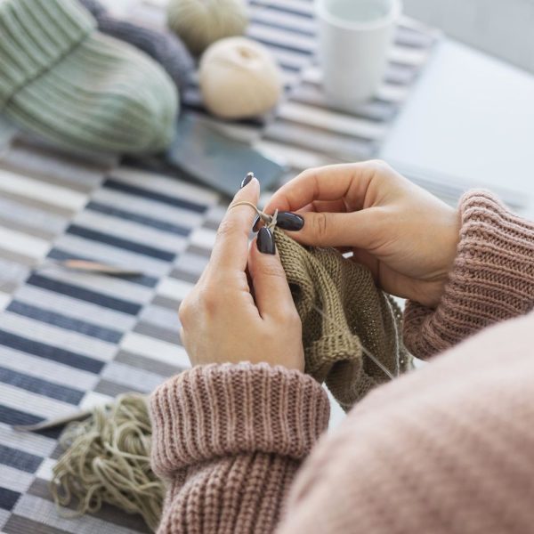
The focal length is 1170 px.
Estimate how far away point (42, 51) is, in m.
1.150
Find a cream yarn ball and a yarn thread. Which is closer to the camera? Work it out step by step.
Cream yarn ball: pixel (238, 78), depth ≈ 116.7 cm
Yarn thread: pixel (110, 463), depth ≈ 86.5 cm
Depths: 86.5 < 116.7
Answer: yarn thread
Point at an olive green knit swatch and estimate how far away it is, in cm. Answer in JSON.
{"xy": [343, 320], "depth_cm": 70.9}
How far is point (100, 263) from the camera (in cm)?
105.1
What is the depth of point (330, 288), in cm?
71.6
